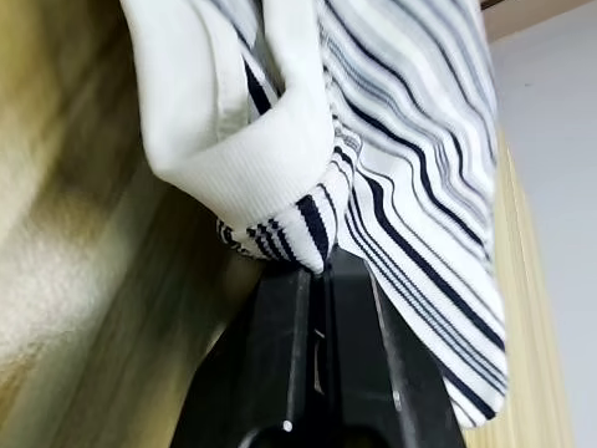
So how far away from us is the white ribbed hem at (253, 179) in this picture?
Approx. 2.8 inches
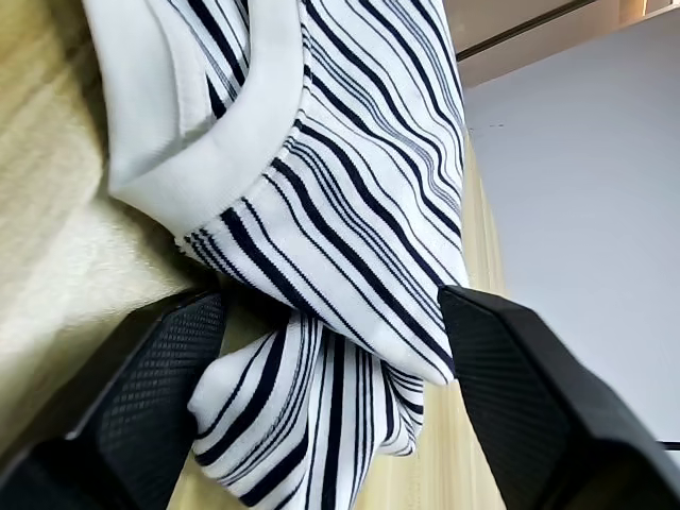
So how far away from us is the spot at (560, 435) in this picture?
Approx. 2.1 inches
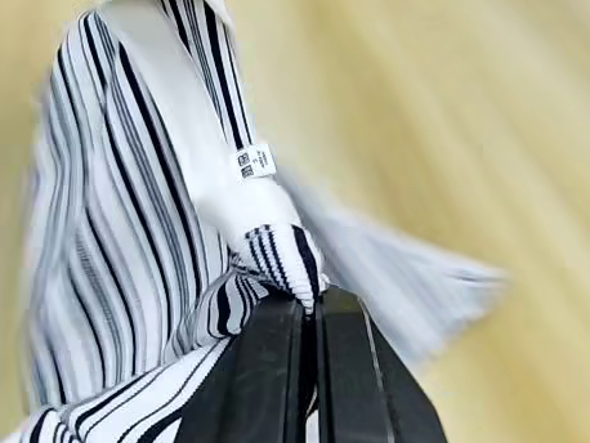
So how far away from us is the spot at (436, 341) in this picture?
Approx. 8.8 inches
